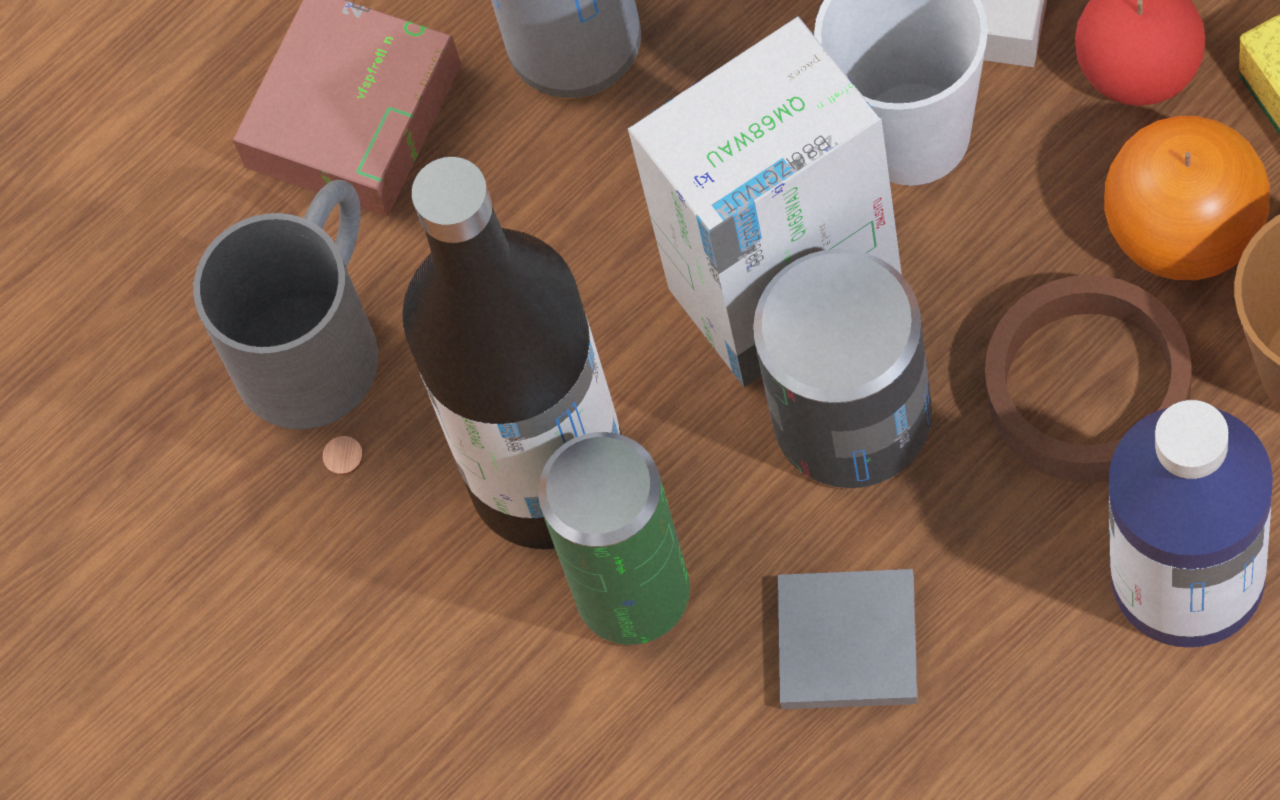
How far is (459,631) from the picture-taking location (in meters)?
1.898

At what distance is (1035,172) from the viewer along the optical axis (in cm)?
195.6

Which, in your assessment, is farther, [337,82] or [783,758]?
[337,82]

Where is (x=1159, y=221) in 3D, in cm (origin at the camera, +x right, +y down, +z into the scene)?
(23.6, -8.1, 187.3)

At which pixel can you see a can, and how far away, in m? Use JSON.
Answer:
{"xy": [615, 537], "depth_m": 1.765}

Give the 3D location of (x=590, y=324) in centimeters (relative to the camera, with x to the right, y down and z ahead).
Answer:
(-2.3, -3.6, 195.1)

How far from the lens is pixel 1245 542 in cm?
175.7

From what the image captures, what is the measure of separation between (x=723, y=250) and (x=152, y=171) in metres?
0.350

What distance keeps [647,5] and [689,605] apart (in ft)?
1.028

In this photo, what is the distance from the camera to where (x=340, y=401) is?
1933 mm

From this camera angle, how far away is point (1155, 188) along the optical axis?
6.143ft

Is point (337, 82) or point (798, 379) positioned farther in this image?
point (337, 82)

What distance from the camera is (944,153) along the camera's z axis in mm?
1932

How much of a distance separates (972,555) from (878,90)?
239 mm

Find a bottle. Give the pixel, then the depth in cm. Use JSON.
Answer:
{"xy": [1189, 524], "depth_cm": 174.0}

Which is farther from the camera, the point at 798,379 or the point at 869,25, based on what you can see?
the point at 869,25

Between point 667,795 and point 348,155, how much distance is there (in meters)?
0.348

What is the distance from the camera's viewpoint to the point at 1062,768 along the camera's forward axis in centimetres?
184.0

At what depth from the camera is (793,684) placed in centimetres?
185.9
